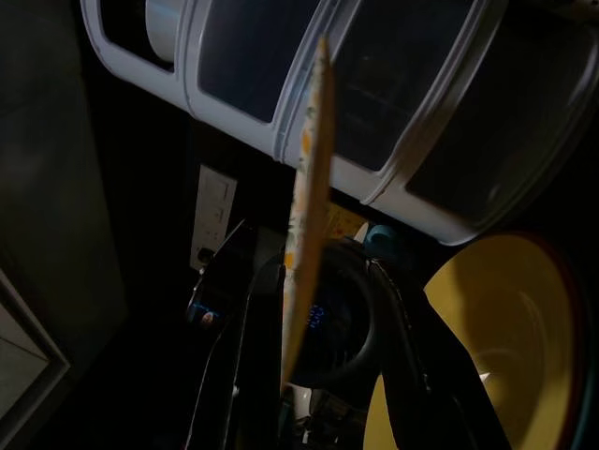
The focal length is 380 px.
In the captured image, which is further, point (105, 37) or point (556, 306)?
point (105, 37)

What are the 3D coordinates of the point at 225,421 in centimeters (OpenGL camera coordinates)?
(-1.2, -3.3, -6.1)

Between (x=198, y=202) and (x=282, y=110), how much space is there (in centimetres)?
62.1

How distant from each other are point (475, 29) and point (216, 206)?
680 mm

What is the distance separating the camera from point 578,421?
150mm

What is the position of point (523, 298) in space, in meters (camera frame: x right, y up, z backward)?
(0.131, -0.046, -0.219)

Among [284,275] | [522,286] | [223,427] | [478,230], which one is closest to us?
[223,427]

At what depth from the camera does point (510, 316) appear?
0.229 metres

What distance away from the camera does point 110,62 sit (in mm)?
367

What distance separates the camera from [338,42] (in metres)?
0.318

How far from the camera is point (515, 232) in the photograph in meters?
0.241

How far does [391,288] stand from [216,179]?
0.757m

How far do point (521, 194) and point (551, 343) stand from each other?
0.503 ft

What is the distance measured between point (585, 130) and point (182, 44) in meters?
0.313

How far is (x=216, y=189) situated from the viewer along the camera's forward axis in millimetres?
834

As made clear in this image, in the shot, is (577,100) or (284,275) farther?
(577,100)

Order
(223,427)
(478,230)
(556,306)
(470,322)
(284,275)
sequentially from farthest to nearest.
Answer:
(478,230) > (470,322) > (556,306) > (284,275) > (223,427)

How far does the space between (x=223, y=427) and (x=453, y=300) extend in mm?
276

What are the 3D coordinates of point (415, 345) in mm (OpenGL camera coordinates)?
(22, -24, -73)

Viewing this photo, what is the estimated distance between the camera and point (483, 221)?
323mm

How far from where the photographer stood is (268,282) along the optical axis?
0.091 meters

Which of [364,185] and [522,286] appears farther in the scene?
[364,185]

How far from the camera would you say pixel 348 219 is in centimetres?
62.0
